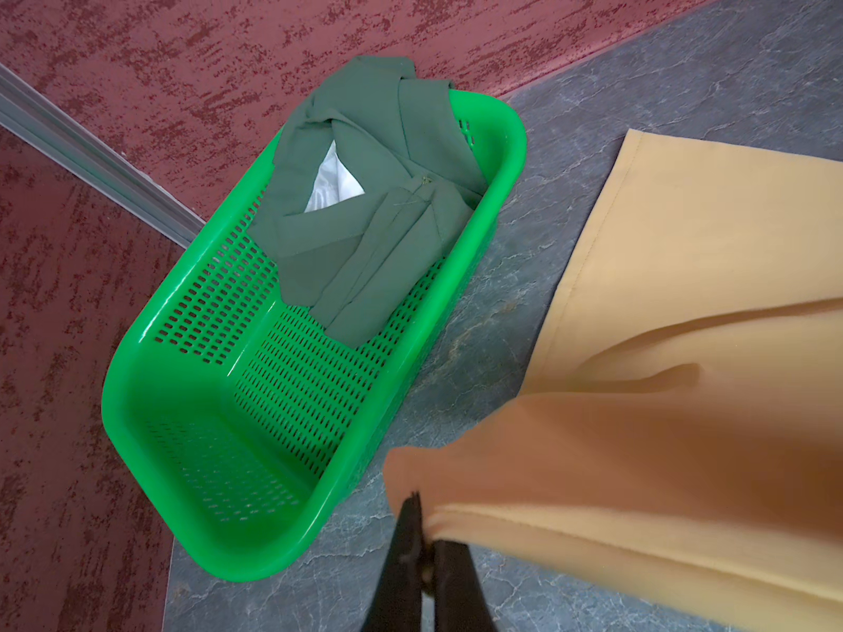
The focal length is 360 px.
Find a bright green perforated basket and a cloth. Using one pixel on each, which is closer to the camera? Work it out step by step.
Bright green perforated basket: at (249, 413), depth ≈ 36.3 cm
Cloth: at (354, 251), depth ≈ 31.6 cm
Comparison: 31.6 < 36.3
Answer: cloth
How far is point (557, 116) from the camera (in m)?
0.392
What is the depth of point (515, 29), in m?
0.398
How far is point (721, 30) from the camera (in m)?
0.364
